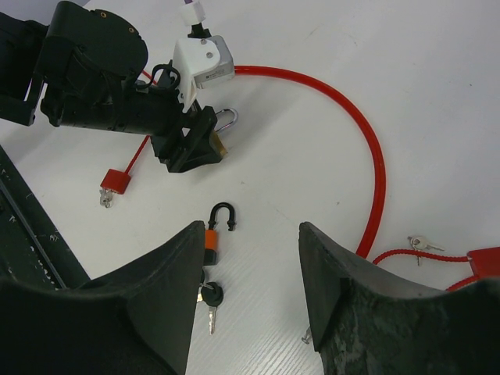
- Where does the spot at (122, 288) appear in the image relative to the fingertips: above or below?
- below
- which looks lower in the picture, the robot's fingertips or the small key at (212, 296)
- the small key at (212, 296)
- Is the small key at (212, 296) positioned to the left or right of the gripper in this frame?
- left
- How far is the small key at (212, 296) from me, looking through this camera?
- 13.9 in
